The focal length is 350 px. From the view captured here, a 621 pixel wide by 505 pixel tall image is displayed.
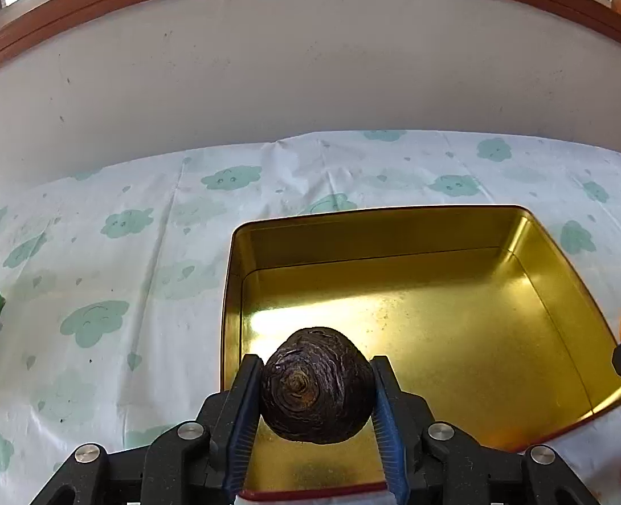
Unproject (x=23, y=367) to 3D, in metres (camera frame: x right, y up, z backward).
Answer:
(-0.241, -0.091, -0.208)

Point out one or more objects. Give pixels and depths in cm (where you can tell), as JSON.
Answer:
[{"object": "tin itself", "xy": [591, 320], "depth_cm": 17.7}, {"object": "dark brown water chestnut", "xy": [317, 391]}, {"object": "desk", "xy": [95, 400], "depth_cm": 19.3}]

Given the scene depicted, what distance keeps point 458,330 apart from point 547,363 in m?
0.074

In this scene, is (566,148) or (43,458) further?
(566,148)

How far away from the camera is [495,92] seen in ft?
1.732

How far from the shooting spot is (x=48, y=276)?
28.4cm

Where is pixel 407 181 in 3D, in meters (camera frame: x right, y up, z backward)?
(0.104, 0.078, -0.365)

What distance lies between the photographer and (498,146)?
42.6 centimetres

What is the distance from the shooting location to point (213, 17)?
423mm

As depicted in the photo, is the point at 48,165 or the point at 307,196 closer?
the point at 307,196

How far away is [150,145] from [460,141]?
0.494 m

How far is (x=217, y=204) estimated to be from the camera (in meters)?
0.347

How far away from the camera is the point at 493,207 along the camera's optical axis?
0.814ft

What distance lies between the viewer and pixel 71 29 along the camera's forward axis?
1.250 ft

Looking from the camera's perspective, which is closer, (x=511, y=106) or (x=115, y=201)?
(x=115, y=201)

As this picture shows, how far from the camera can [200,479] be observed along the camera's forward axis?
5.9 cm

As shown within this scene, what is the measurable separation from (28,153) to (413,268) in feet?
2.322

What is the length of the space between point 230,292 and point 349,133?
0.303m
